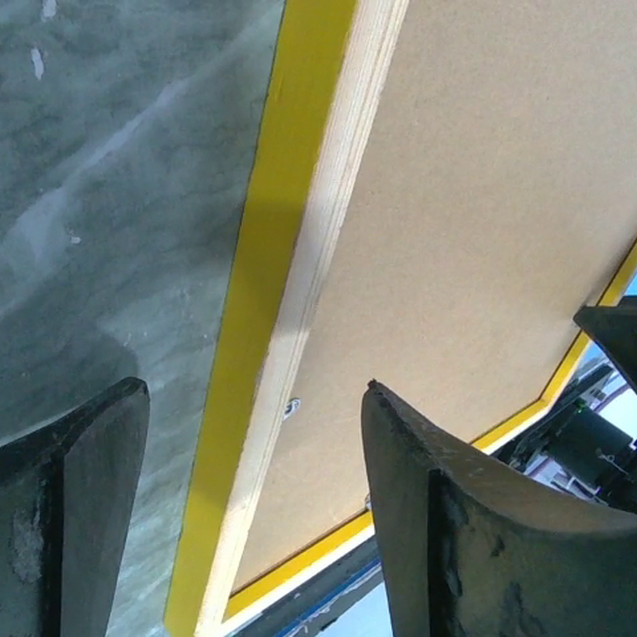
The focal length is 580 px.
Q1. Am I, at my fingertips, closer than 0.39 m to the brown backing board at [552, 96]?
A1. yes

